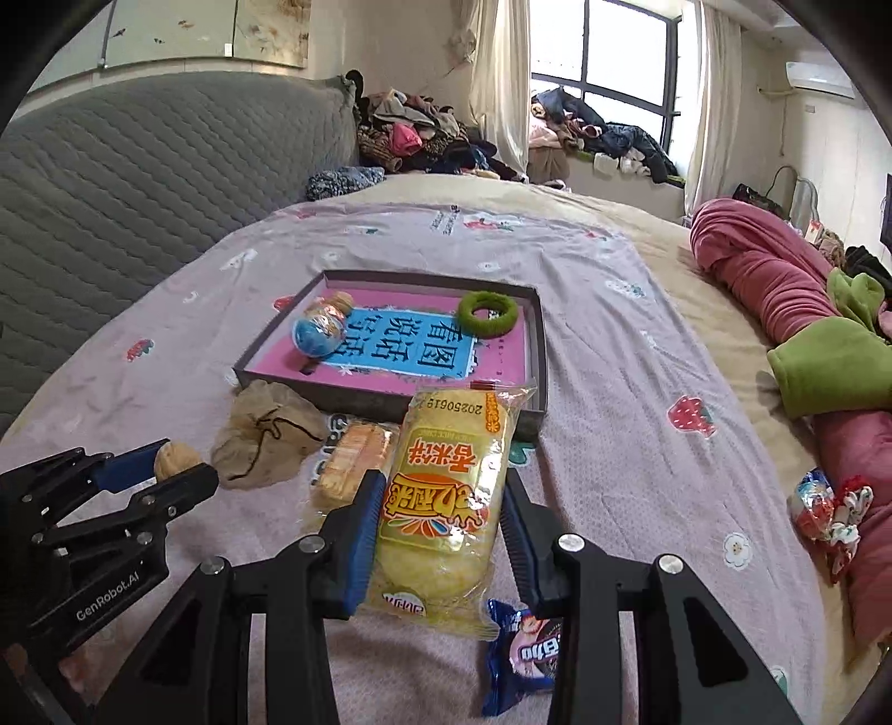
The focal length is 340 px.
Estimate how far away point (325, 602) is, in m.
0.060
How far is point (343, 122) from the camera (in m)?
1.182
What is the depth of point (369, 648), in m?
0.150
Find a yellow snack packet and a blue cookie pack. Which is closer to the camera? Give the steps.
Yellow snack packet: at (438, 527), depth: about 9.5 cm
Blue cookie pack: at (522, 660), depth: about 13.2 cm
Compare the depths: 9.5 < 13.2
Closer to the camera: yellow snack packet
